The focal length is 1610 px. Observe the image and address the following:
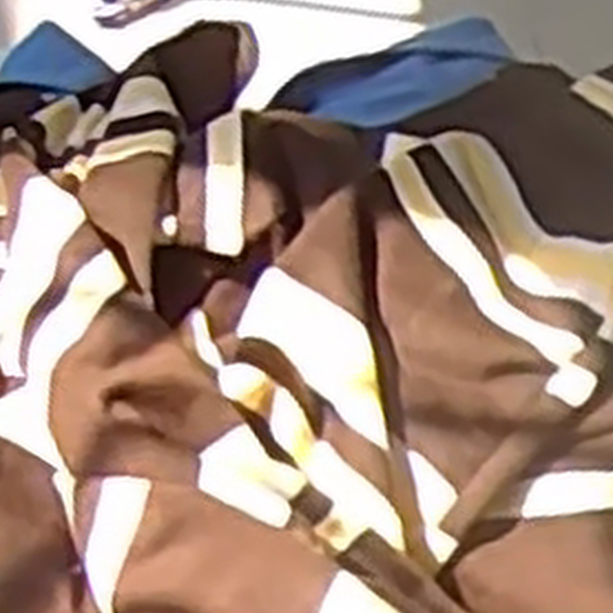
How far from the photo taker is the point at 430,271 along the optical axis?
0.607 metres

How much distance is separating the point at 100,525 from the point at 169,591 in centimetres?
3.3

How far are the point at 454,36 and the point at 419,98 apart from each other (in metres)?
0.032

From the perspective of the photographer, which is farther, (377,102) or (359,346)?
(377,102)

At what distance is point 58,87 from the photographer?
69.5 centimetres

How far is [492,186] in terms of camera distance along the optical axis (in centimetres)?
63.6

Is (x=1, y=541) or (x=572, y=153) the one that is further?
(x=572, y=153)

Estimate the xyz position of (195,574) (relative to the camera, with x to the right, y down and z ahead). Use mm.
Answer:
(-34, 82, 497)

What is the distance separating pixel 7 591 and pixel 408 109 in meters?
0.289

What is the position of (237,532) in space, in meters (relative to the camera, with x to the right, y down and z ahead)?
(-0.022, 0.071, 0.510)

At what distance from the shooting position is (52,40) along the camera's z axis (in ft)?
2.299

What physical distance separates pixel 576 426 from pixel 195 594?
0.170m

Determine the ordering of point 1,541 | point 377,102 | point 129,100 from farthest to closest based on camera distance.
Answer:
point 377,102
point 129,100
point 1,541

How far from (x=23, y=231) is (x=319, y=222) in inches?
4.28

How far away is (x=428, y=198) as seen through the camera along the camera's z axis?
627mm

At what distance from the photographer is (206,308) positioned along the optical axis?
594 mm

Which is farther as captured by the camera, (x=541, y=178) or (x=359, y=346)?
(x=541, y=178)

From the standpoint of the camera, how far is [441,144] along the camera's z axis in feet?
2.090

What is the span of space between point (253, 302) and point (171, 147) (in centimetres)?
7.2

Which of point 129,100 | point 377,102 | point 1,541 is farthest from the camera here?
point 377,102

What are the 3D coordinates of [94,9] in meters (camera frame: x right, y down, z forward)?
(-0.109, -0.153, 0.819)

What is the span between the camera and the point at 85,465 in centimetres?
51.6

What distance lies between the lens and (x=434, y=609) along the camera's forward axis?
539 mm
